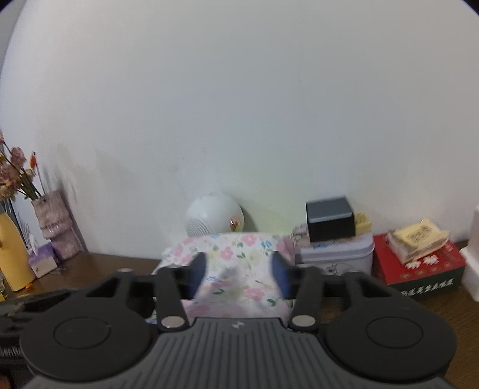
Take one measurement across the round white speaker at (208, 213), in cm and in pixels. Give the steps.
True size ~ 7.3 cm
Edge pixels: (185, 216), (241, 210)
Apparent size = sqrt((241 - 185)**2 + (216 - 210)**2) = 56 px
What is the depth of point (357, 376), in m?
0.03
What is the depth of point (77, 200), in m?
0.57
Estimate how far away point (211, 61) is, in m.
0.27
